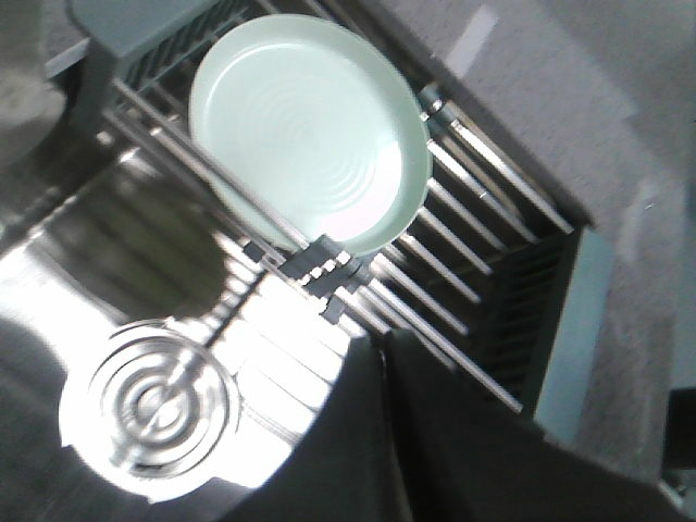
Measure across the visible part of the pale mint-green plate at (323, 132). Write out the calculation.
Actual span ≈ 18.4 cm
Edge pixels: (222, 37), (414, 217)
Apparent span = √((414 − 222)² + (217 − 37)²) = 263 px
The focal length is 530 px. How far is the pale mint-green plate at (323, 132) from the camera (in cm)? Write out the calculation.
Distance from the camera = focal length × actual span / apparent span = 530 × 18.4 / 263 = 37.1 cm
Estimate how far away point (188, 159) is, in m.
0.324
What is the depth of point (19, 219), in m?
0.389
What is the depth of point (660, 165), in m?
0.584
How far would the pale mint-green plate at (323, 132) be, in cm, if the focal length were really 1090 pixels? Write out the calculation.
Distance from the camera = focal length × actual span / apparent span = 1090 × 18.4 / 263 = 76.3 cm
